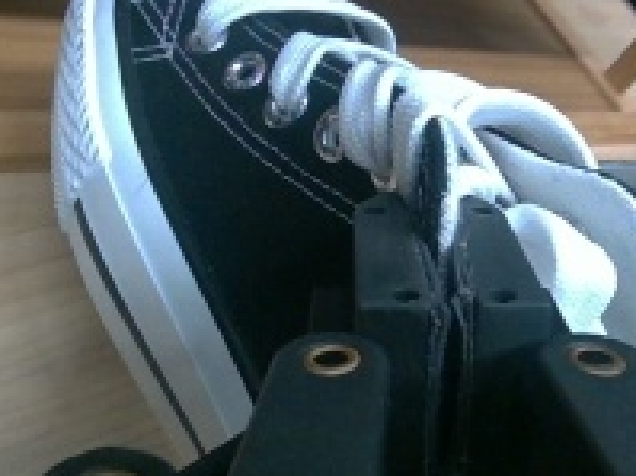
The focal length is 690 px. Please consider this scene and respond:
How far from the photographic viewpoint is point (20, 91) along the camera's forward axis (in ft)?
0.848

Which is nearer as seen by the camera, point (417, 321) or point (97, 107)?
point (417, 321)

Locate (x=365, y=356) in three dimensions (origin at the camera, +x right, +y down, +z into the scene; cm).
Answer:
(0.5, 1.3, 7.4)

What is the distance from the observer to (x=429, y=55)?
396 millimetres

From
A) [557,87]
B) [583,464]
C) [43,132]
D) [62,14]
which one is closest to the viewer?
[583,464]

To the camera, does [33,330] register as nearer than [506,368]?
No

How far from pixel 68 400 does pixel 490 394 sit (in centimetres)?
15.5

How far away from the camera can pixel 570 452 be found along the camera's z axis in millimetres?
65

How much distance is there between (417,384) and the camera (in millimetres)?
81

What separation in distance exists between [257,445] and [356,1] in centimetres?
36.8

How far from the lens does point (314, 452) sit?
0.199ft

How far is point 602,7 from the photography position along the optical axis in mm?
572

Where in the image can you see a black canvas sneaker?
[209,145]

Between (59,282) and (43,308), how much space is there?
0.011 meters

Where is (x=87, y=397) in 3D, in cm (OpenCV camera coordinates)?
(-6.7, 4.7, 20.6)

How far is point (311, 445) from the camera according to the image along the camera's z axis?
0.061m

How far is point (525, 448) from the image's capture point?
78mm
